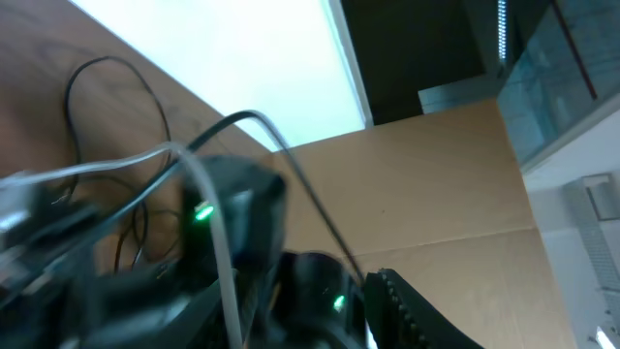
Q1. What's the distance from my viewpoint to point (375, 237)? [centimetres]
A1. The range from the camera to point (375, 237) is 99.9 cm.

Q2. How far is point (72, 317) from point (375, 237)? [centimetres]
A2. A straight line from point (72, 317) to point (375, 237) would be 89.8 cm long.

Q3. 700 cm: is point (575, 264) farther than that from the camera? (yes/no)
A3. No.

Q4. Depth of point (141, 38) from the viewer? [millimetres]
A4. From the lens, point (141, 38) is about 561 mm away.

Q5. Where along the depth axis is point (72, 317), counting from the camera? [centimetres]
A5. The z-distance from the camera to point (72, 317) is 17.3 cm.

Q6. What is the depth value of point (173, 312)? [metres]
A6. The estimated depth of point (173, 312) from the camera is 0.203 m.

